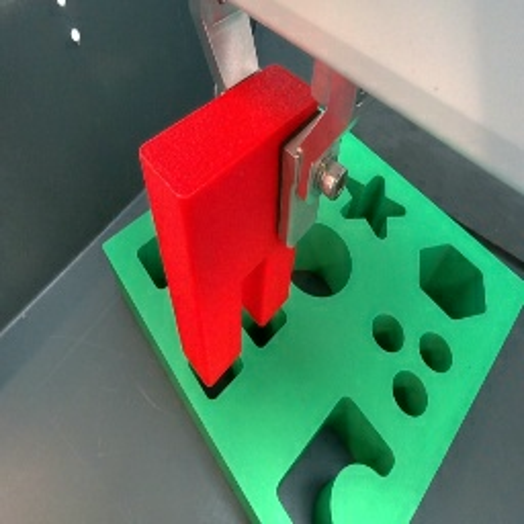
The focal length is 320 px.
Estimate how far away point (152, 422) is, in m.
0.228
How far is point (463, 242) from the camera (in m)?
0.254
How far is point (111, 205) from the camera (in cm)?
30.4
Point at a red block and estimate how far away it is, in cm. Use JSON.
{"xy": [211, 177], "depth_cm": 10.1}
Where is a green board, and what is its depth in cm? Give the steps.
Location: (394, 320)
Opposite edges: (195, 413), (484, 250)
Apparent span = √((484 - 195)² + (413 - 250)²) = 332 px
Physical span ≈ 23.7 cm
Distance from the camera = focal length × physical span / apparent span = 320 × 23.7 / 332 = 22.8 cm
